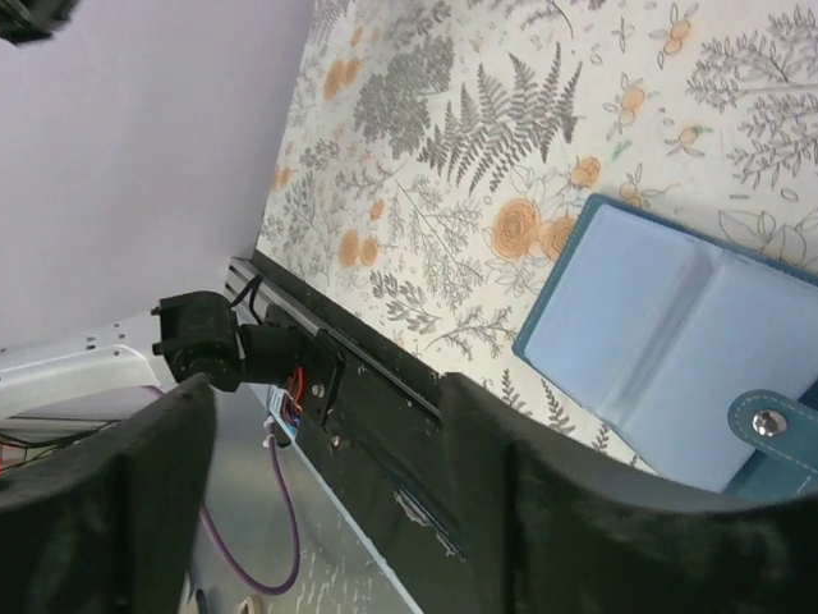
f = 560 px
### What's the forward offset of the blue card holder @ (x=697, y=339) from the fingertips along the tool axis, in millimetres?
63 millimetres

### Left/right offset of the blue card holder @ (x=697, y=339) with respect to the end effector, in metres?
Right 0.160 metres

